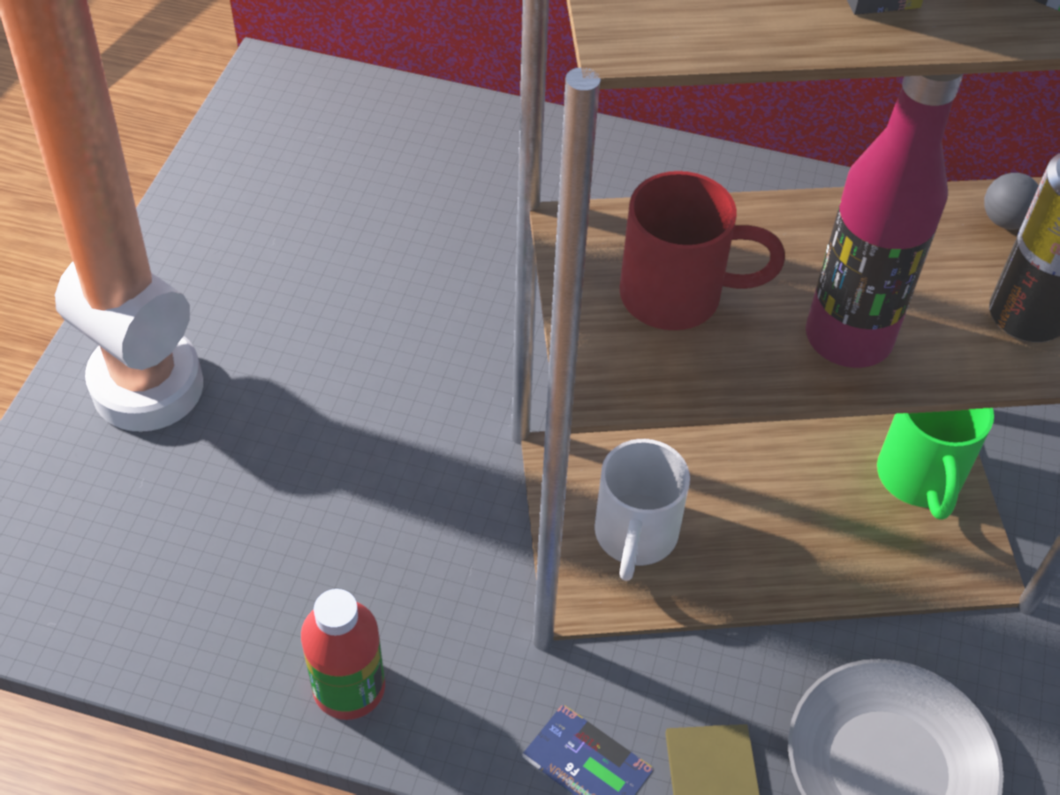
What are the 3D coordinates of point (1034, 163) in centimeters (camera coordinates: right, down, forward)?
(49.8, -23.1, 140.7)

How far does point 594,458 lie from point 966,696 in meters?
0.361

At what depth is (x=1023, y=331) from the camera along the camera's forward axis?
0.949 meters

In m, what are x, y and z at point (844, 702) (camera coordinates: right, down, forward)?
(0.243, 0.237, 1.105)

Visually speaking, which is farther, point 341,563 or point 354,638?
point 341,563

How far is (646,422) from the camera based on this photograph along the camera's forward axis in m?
0.912

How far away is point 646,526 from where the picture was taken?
1.129m

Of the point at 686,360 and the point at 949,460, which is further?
the point at 949,460

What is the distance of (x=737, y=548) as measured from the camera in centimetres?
119.0

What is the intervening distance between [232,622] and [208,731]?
0.094m

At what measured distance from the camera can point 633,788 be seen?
106.9 cm

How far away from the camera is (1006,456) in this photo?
1.262 metres

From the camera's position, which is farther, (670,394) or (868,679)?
(868,679)

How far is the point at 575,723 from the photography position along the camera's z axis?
1099 mm

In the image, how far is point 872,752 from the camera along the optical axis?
42.83 inches

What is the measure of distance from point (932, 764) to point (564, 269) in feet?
1.791

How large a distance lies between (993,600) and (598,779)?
0.362 m
